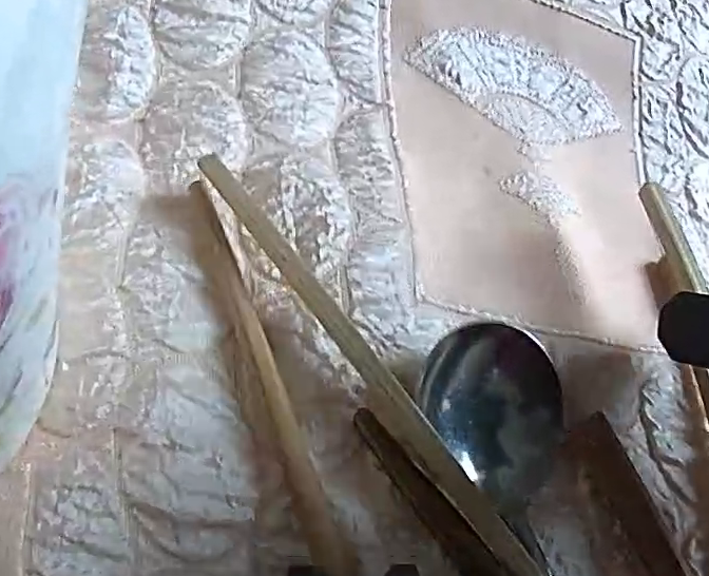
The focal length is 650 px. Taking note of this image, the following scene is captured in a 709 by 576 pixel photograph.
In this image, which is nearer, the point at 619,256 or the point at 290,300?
the point at 290,300

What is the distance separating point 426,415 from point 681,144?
16.7 cm

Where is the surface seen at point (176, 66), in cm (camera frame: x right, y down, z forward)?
(-5.2, -6.9, 18.4)

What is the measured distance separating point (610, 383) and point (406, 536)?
0.247ft

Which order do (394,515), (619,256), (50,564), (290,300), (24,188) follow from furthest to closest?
(619,256) > (290,300) > (394,515) > (50,564) > (24,188)

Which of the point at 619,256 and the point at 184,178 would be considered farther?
the point at 619,256

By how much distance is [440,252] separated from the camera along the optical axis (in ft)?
0.565

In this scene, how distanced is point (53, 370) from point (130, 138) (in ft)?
0.240

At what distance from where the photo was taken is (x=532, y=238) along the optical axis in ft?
0.607

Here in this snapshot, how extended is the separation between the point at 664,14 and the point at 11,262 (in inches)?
9.95

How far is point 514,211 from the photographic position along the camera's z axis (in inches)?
7.42

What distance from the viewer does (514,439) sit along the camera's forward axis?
0.136 m

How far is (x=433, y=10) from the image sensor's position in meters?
0.206

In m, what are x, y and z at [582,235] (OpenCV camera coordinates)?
(0.070, -0.018, 0.193)

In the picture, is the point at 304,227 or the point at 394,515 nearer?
the point at 394,515

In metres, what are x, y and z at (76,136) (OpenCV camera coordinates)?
(-0.077, -0.045, 0.168)

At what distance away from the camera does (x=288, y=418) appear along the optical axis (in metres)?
0.134

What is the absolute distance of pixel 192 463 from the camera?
12.5 centimetres

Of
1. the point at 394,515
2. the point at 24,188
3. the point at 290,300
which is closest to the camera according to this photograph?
the point at 24,188

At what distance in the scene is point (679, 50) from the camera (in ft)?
0.748

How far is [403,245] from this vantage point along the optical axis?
0.558ft

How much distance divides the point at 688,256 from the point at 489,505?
9.4 centimetres

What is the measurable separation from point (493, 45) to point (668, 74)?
7.7 cm
